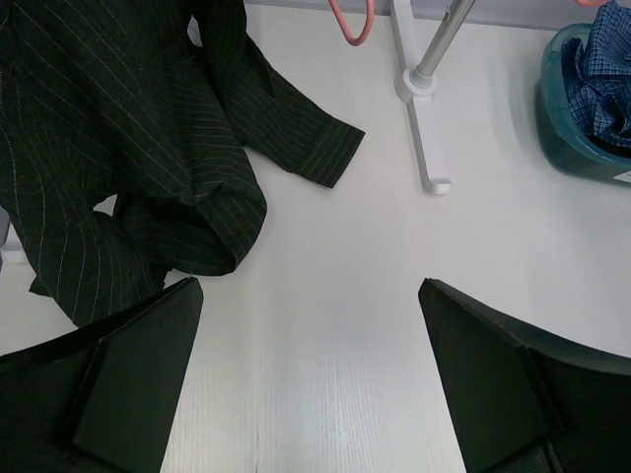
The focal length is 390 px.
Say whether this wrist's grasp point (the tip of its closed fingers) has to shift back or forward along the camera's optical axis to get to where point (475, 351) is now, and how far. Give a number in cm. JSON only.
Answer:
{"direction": "back", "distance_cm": 4.6}

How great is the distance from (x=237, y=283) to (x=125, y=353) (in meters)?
0.37

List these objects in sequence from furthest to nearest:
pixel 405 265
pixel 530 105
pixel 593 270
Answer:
pixel 530 105, pixel 593 270, pixel 405 265

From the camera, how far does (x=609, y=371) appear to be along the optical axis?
62mm

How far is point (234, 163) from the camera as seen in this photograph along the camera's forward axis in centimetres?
39.5

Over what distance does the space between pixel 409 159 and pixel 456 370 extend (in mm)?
475

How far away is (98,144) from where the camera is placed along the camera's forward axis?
0.27m

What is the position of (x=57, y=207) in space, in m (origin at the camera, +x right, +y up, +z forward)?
(-0.140, 0.018, 0.205)

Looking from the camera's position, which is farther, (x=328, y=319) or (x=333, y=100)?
(x=333, y=100)

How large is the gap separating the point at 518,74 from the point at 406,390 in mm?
552

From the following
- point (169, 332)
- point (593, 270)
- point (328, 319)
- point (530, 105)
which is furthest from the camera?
point (530, 105)

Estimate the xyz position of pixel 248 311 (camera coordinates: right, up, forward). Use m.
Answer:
(-0.080, -0.084, 0.451)

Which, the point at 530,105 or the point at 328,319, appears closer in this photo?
the point at 328,319

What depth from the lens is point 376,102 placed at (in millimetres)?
581

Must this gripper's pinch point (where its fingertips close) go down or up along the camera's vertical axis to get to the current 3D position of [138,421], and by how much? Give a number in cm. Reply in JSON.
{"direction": "down", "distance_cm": 2.7}

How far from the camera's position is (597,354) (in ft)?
0.26

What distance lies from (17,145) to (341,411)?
1.261 feet

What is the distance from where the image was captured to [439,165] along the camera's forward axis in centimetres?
53.5

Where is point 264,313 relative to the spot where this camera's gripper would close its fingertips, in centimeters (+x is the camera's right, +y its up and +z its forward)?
(-6.0, -6.8, 30.4)

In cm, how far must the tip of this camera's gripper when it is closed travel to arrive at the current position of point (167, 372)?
5.9

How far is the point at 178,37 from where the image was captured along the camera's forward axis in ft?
1.49

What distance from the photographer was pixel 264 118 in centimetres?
51.6

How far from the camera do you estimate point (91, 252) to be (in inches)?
9.42

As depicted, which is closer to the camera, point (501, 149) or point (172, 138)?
point (172, 138)

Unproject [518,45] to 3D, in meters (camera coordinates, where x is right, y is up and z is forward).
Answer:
(0.354, 0.343, 0.670)

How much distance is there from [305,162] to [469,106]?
292 mm

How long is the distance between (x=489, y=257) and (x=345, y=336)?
0.23 m
